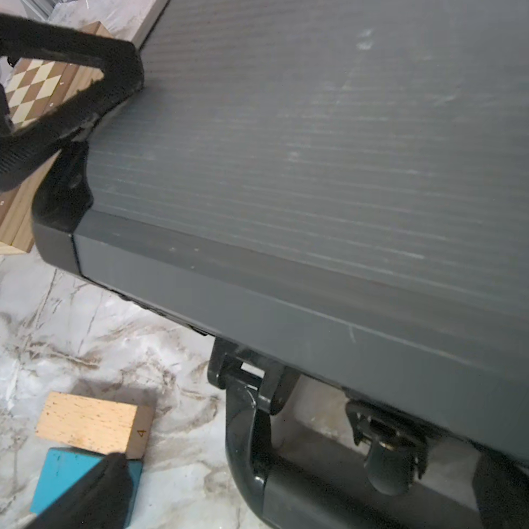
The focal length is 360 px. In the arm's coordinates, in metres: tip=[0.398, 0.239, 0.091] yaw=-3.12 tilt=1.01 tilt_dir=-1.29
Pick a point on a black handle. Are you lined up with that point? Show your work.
Black handle: at (327, 502)
Going straight down, the gripper lands at: (358, 472)
Error right in the picture ~ -0.014 m
Error up in the picture ~ -0.010 m
Picture right, in the arm's axes = (cos(yaw), sin(yaw)) = (cos(-3.12), sin(-3.12)) = (-1.000, -0.022)
Picture up, in the arm's axes = (-sin(yaw), cos(yaw)) = (0.022, -1.000)
Move = error right * picture right + error up * picture up = -0.014 * (-1.000, -0.022) + (-0.010) * (0.022, -1.000) = (0.014, 0.010) m
New position = tip + move = (0.398, 0.239) + (0.014, 0.010) = (0.412, 0.249) m
Distance to move = sqrt(0.014**2 + 0.010**2) = 0.017 m
Lined up (within 0.02 m)? 0.017 < 0.02, so yes
